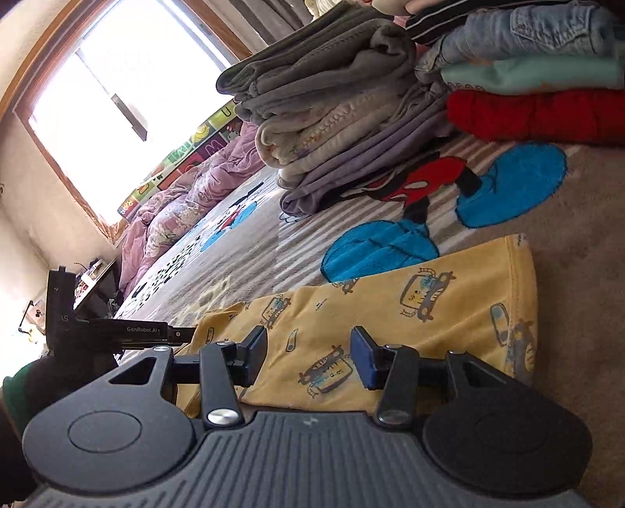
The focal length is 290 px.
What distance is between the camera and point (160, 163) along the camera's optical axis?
154.9cm

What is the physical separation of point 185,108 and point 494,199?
6.161ft

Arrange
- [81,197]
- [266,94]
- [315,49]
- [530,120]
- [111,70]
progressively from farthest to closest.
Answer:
[81,197], [111,70], [266,94], [315,49], [530,120]

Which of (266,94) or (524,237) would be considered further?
(266,94)

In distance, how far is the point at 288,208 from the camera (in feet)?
1.27

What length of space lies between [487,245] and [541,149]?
0.13m

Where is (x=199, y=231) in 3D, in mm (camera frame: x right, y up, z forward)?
(-396, 119, 1003)

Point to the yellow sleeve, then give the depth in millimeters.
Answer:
(429, 301), 140 millimeters

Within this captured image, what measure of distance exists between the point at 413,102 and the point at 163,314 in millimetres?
509

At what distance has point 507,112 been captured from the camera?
0.596 ft

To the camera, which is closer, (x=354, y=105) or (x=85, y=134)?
(x=354, y=105)

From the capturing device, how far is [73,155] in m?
1.47

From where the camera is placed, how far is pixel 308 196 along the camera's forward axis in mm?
375

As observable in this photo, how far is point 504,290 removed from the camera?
0.351 ft

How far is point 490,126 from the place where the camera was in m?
0.21

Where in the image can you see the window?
(109, 90)

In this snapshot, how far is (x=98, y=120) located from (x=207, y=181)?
1.11 metres

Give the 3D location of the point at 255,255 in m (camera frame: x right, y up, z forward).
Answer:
(-0.072, 0.011, 0.393)

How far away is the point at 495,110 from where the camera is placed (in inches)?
7.57
